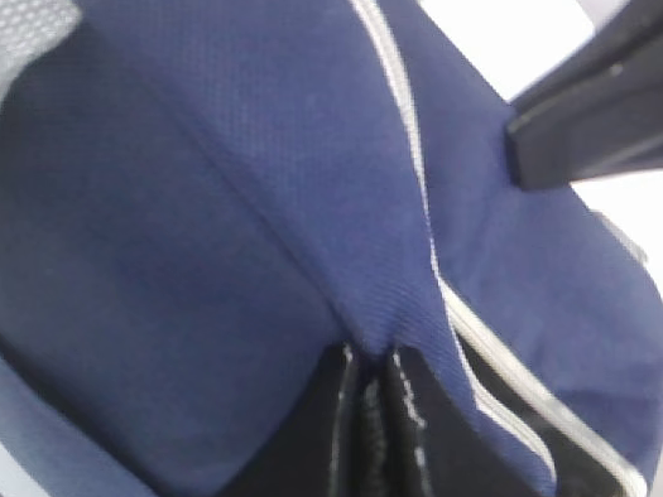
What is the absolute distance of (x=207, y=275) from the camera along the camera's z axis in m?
0.112

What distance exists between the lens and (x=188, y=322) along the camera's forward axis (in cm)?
11.6

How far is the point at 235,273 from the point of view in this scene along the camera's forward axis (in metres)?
0.111

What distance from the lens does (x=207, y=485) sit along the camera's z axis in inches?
5.00

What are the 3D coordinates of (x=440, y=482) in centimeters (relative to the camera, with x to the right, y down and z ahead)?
(1.4, 2.9, 7.9)

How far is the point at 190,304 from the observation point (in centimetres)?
11.4

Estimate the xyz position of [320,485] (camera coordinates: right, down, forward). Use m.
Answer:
(-0.001, 0.030, 0.081)

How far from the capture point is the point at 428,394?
103 mm

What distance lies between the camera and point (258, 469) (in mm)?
83

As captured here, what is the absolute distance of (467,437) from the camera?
0.092 meters

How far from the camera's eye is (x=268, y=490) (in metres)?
0.079

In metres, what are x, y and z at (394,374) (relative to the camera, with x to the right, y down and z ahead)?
(0.011, 0.021, 0.103)
